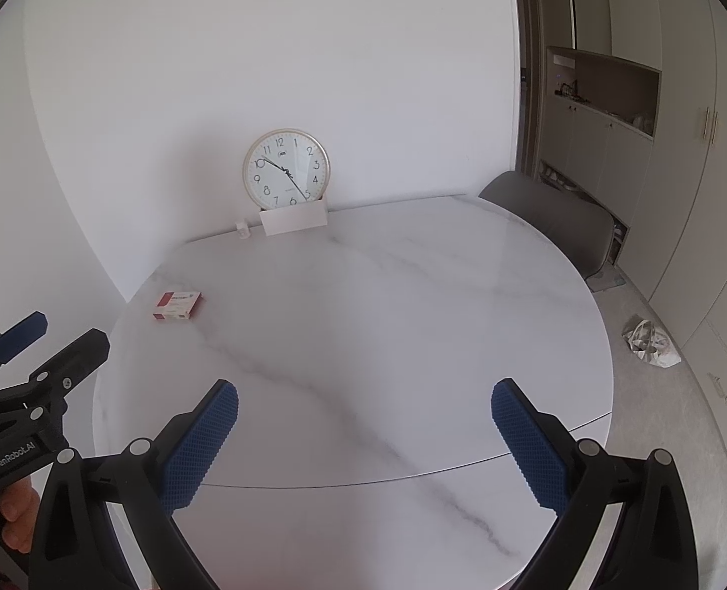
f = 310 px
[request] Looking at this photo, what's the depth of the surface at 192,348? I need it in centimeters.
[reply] 59.8
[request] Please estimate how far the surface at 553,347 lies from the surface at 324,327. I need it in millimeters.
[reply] 449
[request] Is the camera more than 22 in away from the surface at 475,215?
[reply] Yes
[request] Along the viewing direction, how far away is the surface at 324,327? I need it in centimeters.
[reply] 60.3
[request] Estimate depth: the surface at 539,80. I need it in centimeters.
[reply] 179.0
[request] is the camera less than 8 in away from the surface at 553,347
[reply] No
